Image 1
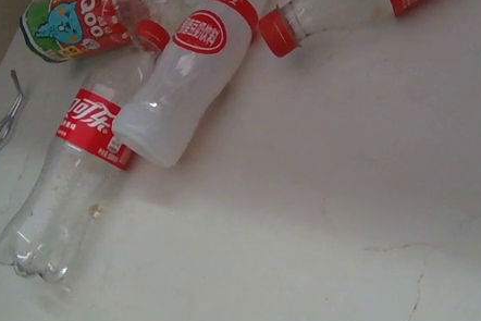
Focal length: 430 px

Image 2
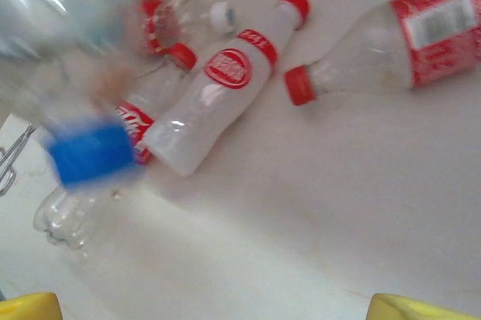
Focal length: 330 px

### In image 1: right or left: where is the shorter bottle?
Left

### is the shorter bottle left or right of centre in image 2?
Right

